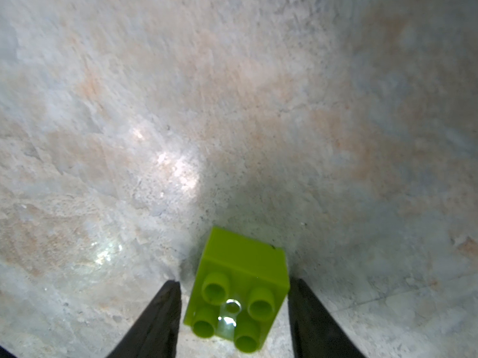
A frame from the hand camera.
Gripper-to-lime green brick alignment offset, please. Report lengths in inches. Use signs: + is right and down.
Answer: [+0.1, -0.6]
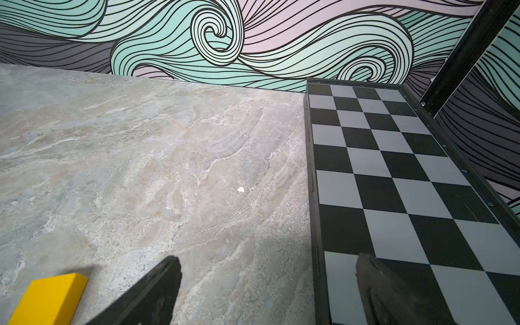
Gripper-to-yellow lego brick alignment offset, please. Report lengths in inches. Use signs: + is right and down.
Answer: [-6.3, +2.4]
